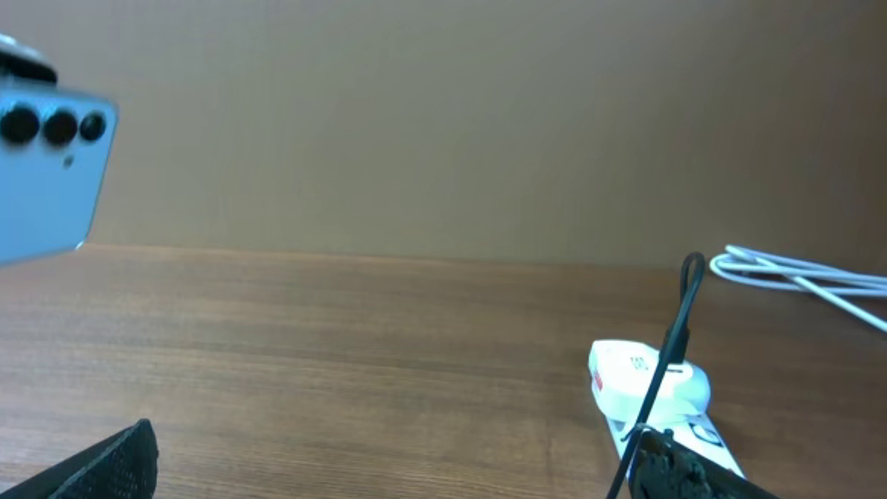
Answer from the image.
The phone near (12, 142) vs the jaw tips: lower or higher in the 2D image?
higher
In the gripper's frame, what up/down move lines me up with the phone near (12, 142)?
4.2 cm up
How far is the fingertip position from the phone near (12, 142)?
~17.1 cm
